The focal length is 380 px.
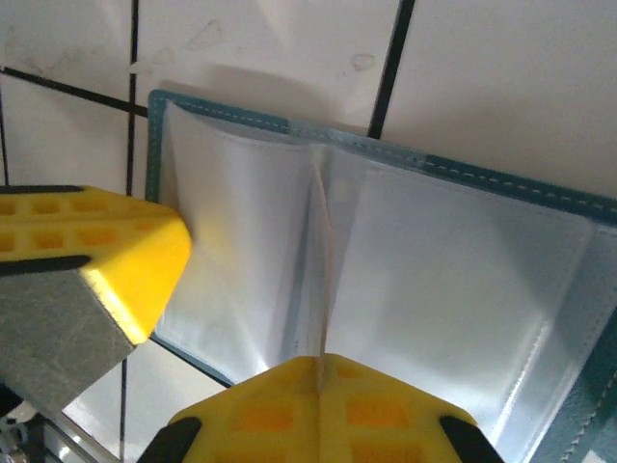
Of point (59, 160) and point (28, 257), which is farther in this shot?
point (59, 160)

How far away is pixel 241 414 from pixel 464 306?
0.061 meters

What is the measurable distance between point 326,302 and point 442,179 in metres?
0.049

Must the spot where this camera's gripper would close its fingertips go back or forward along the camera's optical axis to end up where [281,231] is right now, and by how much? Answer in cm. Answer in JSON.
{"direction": "forward", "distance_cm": 2.8}

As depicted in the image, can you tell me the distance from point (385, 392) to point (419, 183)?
53mm

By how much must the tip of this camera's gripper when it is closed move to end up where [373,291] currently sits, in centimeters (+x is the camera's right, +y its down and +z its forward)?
(1.6, -1.8, 1.5)

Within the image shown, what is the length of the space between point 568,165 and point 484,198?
19 mm

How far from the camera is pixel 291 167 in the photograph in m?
0.116

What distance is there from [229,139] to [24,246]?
0.066m

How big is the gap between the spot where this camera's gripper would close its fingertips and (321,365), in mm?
13

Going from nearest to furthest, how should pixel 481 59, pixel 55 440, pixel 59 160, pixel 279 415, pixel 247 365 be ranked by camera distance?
pixel 279 415
pixel 481 59
pixel 247 365
pixel 59 160
pixel 55 440

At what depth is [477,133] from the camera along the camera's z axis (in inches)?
3.69

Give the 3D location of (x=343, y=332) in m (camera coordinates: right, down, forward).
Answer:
(0.011, 0.029, 0.116)

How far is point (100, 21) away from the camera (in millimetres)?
146

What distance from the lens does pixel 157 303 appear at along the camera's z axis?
121mm

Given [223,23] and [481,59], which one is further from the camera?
[223,23]

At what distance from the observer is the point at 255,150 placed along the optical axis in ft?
0.395

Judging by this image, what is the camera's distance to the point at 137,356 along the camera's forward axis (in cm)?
18.7

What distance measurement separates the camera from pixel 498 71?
0.089 metres

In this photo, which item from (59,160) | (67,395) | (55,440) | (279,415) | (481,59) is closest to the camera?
(279,415)

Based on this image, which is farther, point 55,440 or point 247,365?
point 55,440

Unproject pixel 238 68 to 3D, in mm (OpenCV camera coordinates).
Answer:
(-22, -54, 122)

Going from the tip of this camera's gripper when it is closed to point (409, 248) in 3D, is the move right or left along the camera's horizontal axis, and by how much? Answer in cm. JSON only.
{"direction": "right", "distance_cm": 2.5}

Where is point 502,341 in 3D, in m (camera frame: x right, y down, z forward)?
(0.048, 0.026, 0.094)

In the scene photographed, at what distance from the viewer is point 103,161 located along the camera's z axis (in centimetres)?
16.5

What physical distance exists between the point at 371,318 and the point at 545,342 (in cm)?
4.3

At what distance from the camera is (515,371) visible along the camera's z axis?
9.4cm
